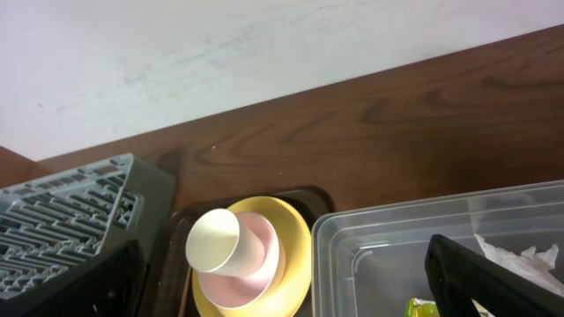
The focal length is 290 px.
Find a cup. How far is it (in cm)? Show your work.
Position in the image: (224, 246)
Edge pixels: (187, 237), (263, 247)
Span in the image = √((263 - 187)² + (247 - 237)²) = 77 px
Physical span ≈ 9.4 cm
Distance = focal length · physical span / span in the image = 290 · 9.4 / 77 = 35.4 cm
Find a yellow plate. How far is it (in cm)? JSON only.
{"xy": [280, 304], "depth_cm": 34.2}
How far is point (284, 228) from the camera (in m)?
0.391
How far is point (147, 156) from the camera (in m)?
0.652
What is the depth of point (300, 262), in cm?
35.5
